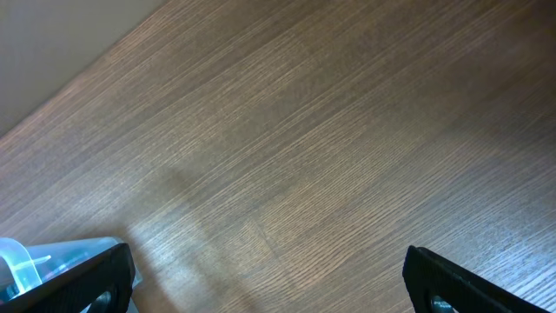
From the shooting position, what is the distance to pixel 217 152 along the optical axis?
0.339 metres

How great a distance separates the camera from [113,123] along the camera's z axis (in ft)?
1.177

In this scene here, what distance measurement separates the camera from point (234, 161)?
13.23 inches

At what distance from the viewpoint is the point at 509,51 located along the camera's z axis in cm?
31.4

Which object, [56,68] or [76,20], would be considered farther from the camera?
[56,68]

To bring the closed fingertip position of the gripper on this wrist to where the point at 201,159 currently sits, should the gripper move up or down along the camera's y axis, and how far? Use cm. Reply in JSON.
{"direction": "up", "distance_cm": 3.0}

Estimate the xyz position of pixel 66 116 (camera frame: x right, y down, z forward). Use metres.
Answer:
(-0.275, -0.051, 0.367)

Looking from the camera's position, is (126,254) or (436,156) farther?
(436,156)

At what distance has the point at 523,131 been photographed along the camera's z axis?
30.3cm

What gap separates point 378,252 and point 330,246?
5.2 centimetres

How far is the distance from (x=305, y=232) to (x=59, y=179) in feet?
1.047

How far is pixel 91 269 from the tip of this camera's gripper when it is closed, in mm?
53

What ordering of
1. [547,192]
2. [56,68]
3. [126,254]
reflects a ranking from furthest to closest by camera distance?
[56,68] → [547,192] → [126,254]

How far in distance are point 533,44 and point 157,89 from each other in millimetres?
442

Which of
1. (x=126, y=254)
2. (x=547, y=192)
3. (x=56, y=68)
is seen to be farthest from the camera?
(x=56, y=68)

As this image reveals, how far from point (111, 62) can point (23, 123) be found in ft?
0.480

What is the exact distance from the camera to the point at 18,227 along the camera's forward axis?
358 millimetres

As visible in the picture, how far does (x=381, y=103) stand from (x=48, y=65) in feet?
1.307

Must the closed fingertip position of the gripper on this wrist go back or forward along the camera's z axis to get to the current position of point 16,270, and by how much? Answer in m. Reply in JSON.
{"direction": "forward", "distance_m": 0.115}

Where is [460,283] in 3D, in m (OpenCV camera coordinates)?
(0.046, 0.032, 0.069)

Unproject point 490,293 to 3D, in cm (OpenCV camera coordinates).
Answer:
(4.8, 3.1, 6.2)

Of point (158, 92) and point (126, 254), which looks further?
point (158, 92)

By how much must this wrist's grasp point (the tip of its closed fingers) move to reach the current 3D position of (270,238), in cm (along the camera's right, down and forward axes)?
(-0.5, 6.0, 22.7)

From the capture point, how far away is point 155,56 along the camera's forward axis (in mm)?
362

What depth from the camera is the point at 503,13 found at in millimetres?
319

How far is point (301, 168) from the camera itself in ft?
1.070

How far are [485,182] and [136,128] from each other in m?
0.410
